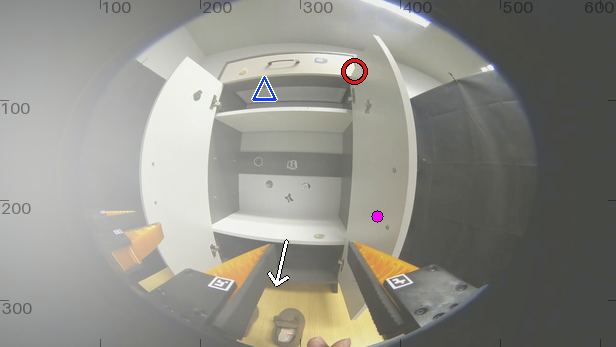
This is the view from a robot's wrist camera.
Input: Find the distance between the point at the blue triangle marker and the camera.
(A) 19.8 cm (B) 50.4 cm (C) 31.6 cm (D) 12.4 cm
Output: B
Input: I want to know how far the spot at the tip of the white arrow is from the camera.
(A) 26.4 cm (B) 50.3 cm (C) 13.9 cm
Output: B
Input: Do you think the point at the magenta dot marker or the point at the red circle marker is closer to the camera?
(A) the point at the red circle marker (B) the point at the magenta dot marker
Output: B
